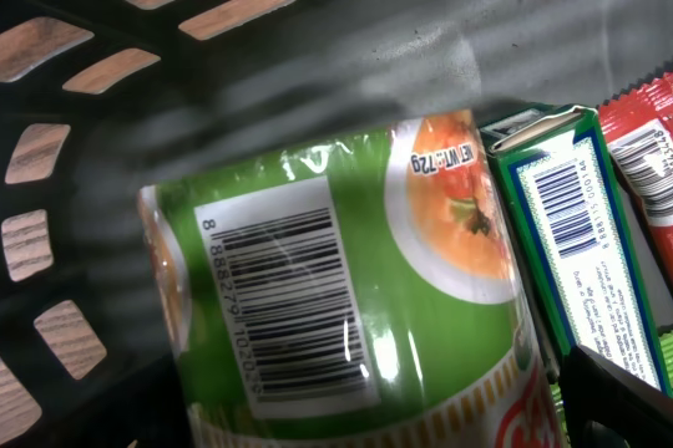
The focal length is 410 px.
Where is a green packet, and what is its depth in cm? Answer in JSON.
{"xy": [546, 143], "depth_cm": 9.1}
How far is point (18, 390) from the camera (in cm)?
9.3
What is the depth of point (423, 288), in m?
0.07
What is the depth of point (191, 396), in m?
0.07
